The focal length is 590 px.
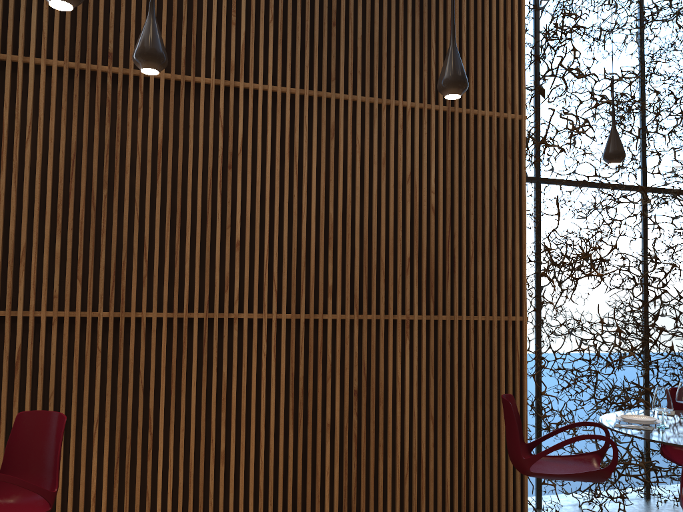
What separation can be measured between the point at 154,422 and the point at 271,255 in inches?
63.5

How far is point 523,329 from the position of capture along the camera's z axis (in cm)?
553

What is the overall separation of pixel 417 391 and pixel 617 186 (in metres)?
3.27

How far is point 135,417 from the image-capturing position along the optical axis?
4.58 m

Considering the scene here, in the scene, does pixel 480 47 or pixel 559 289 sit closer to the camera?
pixel 480 47

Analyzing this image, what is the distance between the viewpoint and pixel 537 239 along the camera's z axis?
6.01 meters

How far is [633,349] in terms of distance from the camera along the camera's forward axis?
5935 millimetres

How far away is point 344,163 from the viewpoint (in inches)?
204

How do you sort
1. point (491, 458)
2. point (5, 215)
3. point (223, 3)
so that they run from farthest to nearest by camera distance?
point (491, 458), point (223, 3), point (5, 215)

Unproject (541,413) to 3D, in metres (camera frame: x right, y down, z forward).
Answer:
(1.99, 1.41, 5.90)

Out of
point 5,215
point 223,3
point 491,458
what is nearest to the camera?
point 5,215

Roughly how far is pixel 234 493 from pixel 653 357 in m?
4.69

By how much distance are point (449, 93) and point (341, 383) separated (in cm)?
258

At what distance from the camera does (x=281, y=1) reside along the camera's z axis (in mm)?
5040

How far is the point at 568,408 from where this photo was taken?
233 inches

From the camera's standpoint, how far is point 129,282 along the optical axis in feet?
15.2

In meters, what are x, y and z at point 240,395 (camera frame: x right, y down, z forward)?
(-0.82, 1.00, 4.81)

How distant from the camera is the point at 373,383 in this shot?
5079mm

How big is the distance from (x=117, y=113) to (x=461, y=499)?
437 cm

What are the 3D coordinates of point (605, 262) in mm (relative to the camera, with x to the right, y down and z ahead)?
(2724, -98, 6090)

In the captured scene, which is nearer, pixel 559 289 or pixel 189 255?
pixel 189 255

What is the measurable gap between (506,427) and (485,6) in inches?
152

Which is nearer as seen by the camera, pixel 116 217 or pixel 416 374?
pixel 116 217
